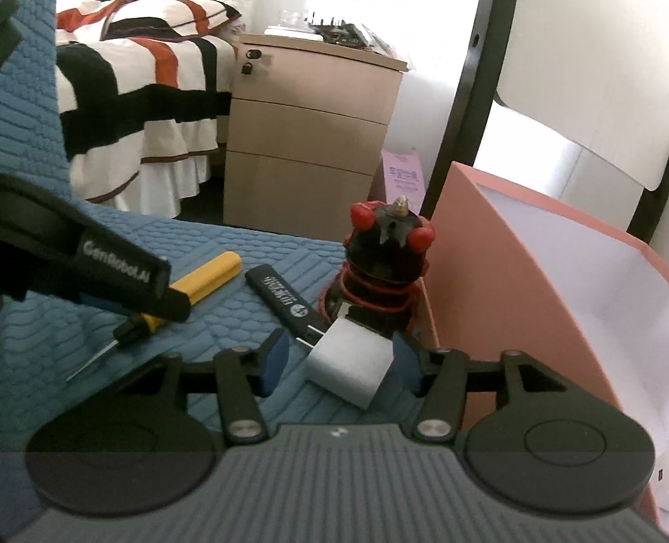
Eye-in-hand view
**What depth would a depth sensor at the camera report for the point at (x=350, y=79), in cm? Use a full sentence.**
In this image, the depth of the point at (x=350, y=79) is roughly 67.3 cm.

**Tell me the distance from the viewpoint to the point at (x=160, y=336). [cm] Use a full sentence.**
The distance from the camera to the point at (x=160, y=336) is 19.3 cm.

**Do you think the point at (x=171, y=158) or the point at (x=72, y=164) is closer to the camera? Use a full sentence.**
Between the point at (x=171, y=158) and the point at (x=72, y=164), the one closer to the camera is the point at (x=72, y=164).

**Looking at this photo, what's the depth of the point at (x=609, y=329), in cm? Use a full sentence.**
The distance from the camera to the point at (x=609, y=329) is 29.6 cm.

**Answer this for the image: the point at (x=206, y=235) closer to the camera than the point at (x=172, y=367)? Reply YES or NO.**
NO

